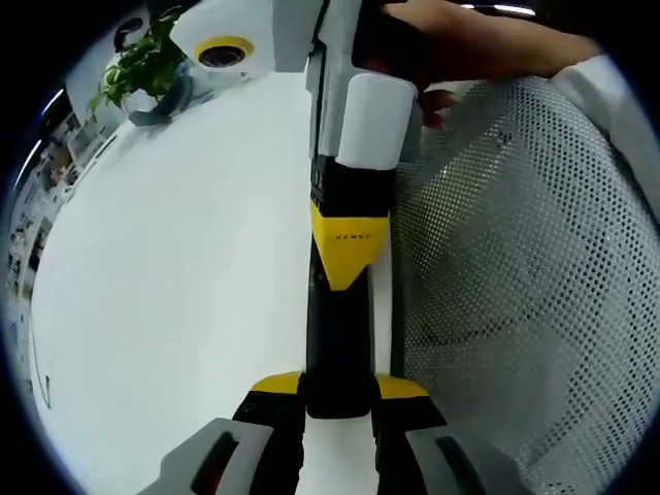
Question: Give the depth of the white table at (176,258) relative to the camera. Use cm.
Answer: Roughly 15.8 cm.

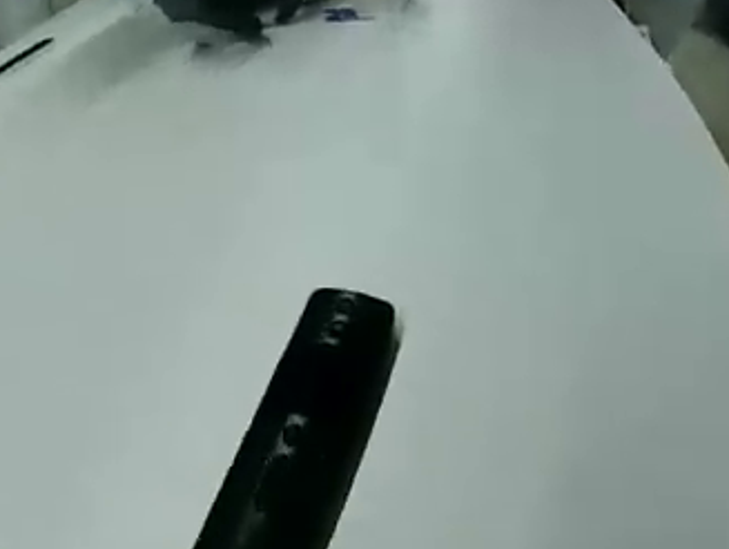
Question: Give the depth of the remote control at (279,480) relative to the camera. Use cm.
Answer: Roughly 14.9 cm.

